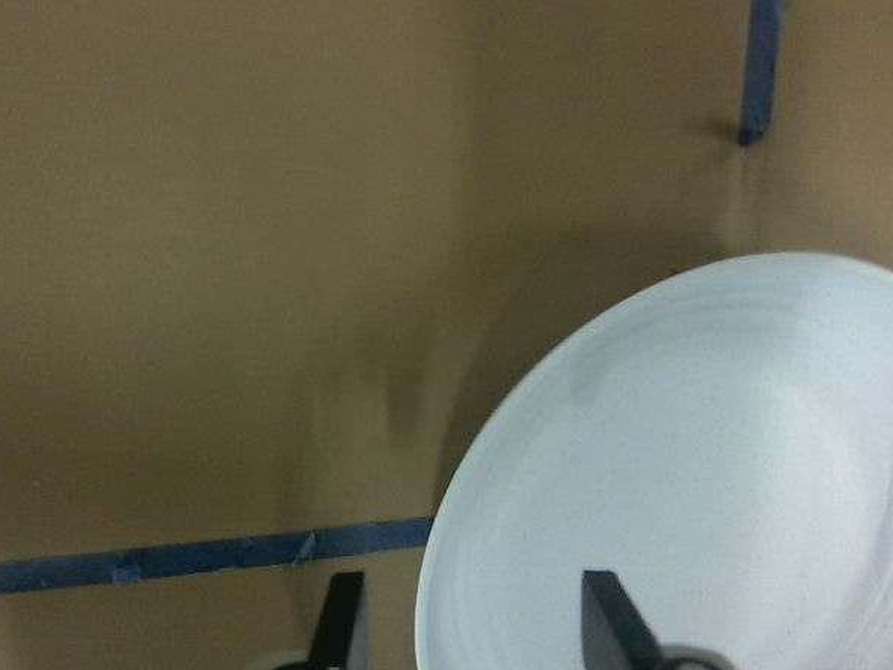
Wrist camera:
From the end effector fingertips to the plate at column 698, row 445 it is 117 millimeters.
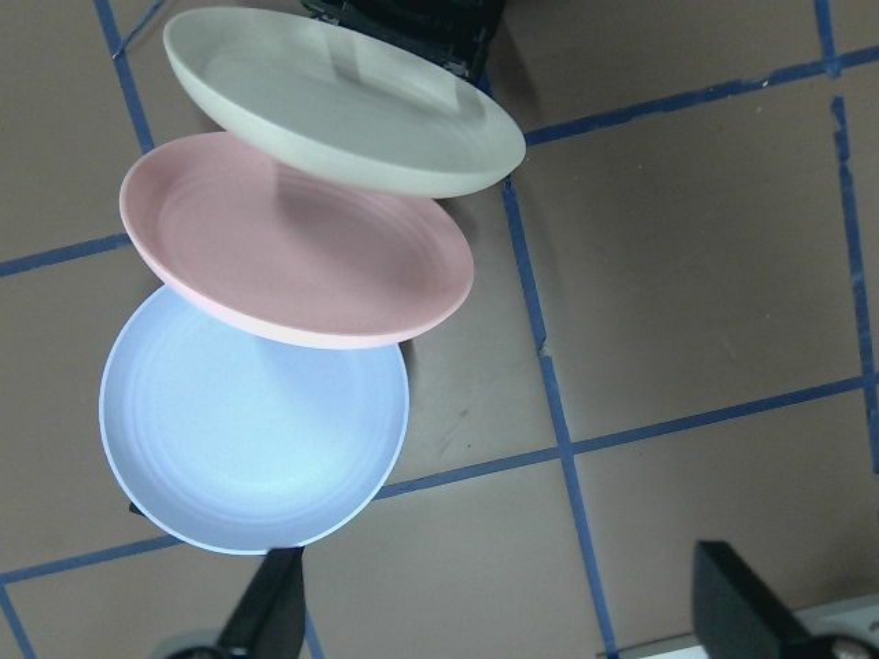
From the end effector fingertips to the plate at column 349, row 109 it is 270 millimeters.
